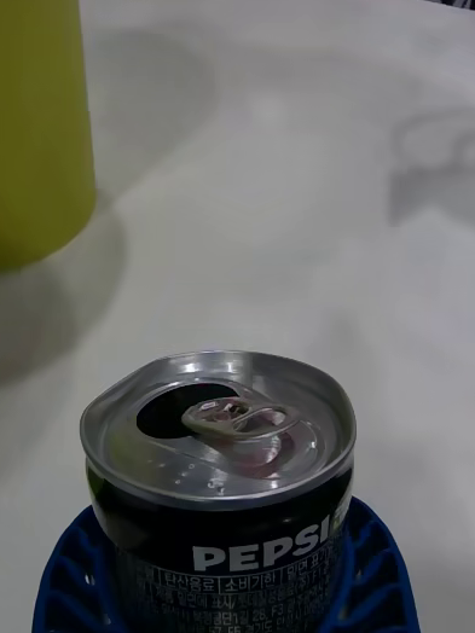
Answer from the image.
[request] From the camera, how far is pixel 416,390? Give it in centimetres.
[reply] 30.7
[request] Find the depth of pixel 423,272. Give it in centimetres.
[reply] 36.8
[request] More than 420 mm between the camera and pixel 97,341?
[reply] Nope.
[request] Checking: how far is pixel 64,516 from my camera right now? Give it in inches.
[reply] 9.7
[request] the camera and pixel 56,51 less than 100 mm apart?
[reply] Nope.
